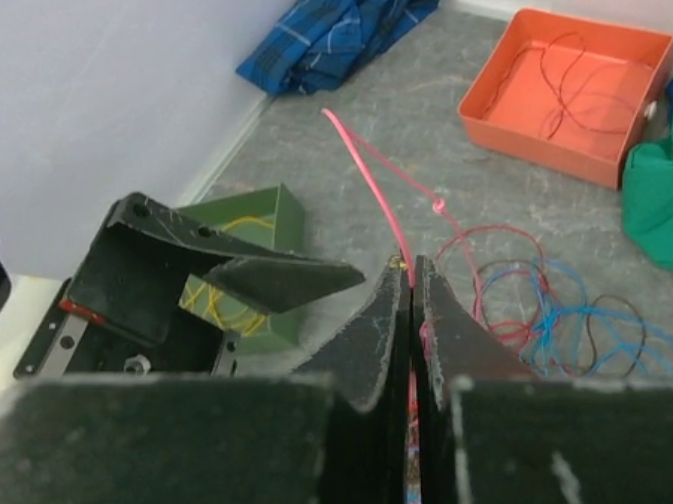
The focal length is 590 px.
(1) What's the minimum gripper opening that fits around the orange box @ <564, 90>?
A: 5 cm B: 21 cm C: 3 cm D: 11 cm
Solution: B
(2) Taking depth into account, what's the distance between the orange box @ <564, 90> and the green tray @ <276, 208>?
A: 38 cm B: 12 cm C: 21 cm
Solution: A
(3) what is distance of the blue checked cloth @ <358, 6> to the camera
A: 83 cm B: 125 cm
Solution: A
